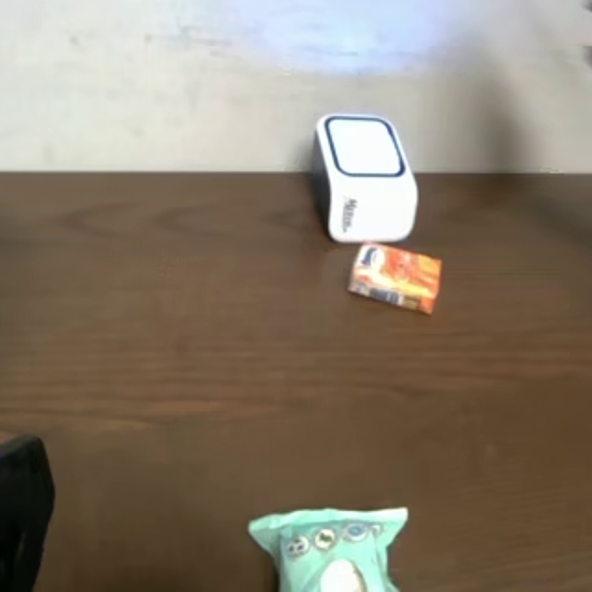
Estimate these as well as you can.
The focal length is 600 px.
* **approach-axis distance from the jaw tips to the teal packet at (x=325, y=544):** 14.0 cm
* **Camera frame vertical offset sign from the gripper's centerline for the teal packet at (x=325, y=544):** Down
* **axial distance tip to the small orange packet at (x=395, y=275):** 40.3 cm
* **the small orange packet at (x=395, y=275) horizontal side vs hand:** Right
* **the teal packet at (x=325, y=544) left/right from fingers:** Left by 0.3 cm
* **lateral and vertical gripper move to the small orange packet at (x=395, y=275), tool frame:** Right by 5.6 cm, then down by 17.4 cm
